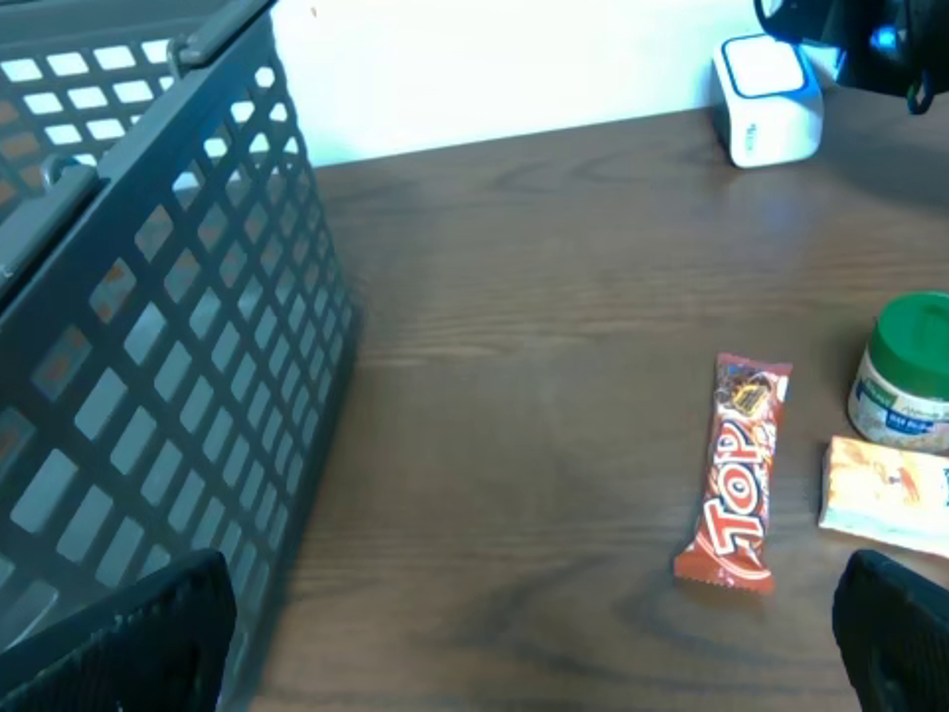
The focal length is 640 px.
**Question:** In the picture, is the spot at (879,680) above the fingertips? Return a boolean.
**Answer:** false

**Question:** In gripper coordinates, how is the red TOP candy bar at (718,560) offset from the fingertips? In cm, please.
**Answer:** right by 10.8 / down by 19.2 / forward by 20.5

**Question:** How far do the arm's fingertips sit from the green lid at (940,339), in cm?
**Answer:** 35.6

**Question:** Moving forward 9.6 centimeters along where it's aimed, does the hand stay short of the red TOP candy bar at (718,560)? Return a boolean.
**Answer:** true

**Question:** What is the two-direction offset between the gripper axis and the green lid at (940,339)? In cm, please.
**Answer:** right by 23.3 / down by 7.8

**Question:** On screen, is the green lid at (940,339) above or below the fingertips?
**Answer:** above

